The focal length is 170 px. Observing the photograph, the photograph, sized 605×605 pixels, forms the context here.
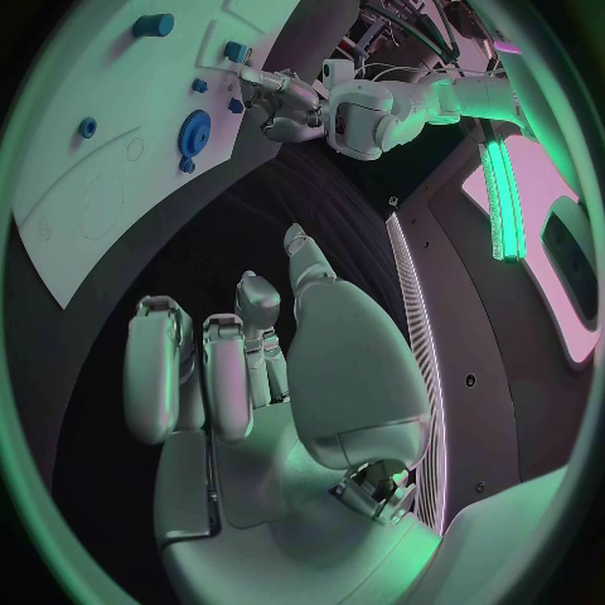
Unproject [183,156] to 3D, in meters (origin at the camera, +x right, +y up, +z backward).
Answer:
(-0.175, 0.177, -0.189)

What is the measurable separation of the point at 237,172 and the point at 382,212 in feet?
9.28

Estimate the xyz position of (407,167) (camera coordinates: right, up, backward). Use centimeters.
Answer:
(179.8, 176.7, -210.7)

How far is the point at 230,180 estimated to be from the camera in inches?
16.68

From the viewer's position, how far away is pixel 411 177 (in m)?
2.18

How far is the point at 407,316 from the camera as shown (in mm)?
1526

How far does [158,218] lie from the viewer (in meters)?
0.22

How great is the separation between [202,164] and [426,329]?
176.1 centimetres

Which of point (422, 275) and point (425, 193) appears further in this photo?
point (425, 193)

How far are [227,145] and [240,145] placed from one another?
0.220ft

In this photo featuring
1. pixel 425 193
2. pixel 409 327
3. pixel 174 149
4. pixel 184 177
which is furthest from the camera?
pixel 425 193

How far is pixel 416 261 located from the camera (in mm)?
1713

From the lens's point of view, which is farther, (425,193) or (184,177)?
(425,193)

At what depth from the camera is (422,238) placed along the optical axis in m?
1.75

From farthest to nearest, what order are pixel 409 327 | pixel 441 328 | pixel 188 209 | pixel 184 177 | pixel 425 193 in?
pixel 425 193
pixel 409 327
pixel 441 328
pixel 188 209
pixel 184 177

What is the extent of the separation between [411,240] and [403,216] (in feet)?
1.86

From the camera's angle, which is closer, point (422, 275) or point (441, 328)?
point (441, 328)

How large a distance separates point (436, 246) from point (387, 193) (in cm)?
127.8

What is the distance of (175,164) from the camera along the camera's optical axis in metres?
0.19

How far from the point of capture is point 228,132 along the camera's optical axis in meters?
0.26

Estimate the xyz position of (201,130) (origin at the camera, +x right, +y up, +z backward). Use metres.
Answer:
(-0.137, 0.193, -0.170)

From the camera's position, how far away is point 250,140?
1.218 feet

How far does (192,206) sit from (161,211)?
0.10 meters
